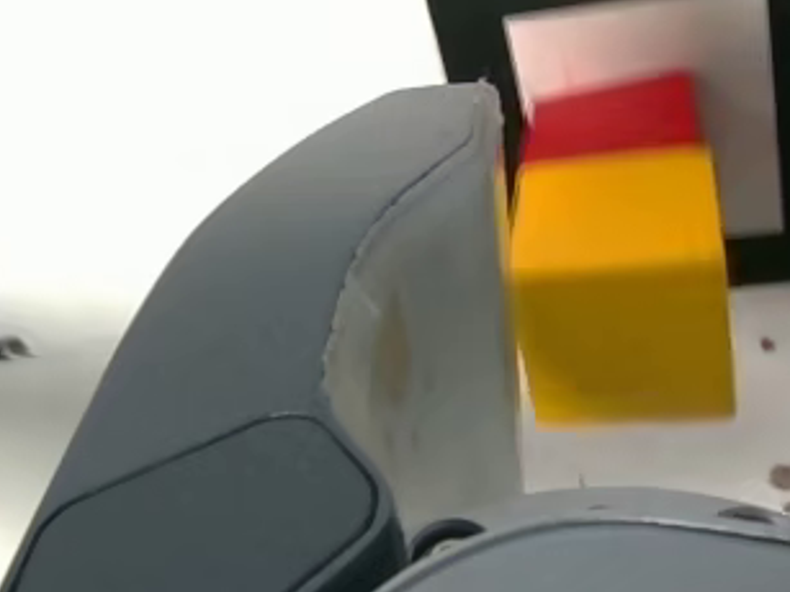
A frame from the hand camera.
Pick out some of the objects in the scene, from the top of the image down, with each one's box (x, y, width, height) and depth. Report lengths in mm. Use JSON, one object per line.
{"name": "red block", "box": [522, 72, 183, 93], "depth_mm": 233}
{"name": "yellow block", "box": [512, 147, 221, 278], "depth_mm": 187}

